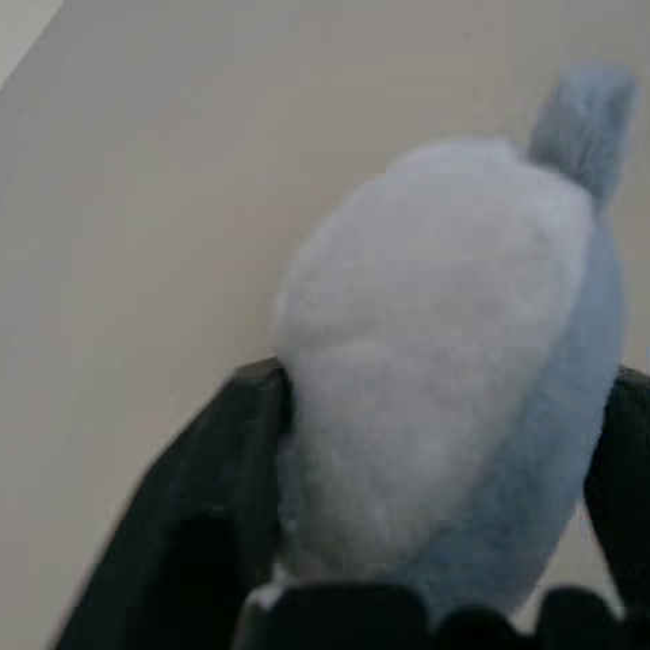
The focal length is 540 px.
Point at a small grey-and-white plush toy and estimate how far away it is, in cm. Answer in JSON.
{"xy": [447, 332], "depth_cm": 7.6}
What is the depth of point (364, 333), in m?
0.083
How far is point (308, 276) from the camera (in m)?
0.093
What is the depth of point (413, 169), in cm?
9.4
